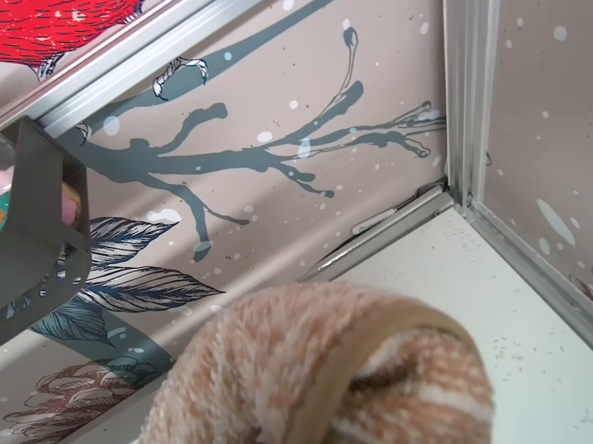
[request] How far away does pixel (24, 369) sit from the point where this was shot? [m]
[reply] 0.485
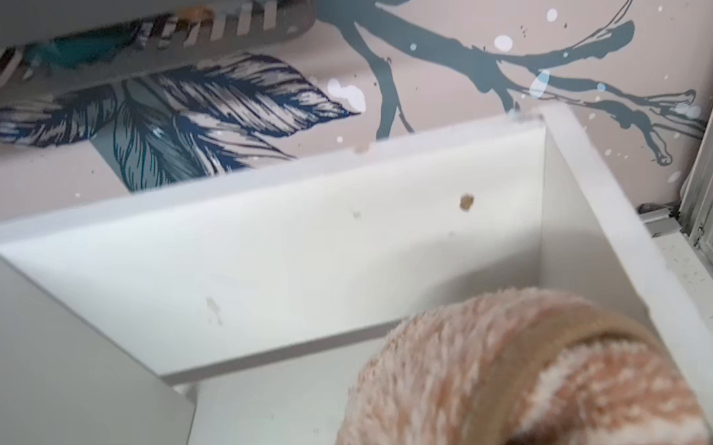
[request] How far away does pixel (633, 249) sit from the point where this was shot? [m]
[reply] 0.099
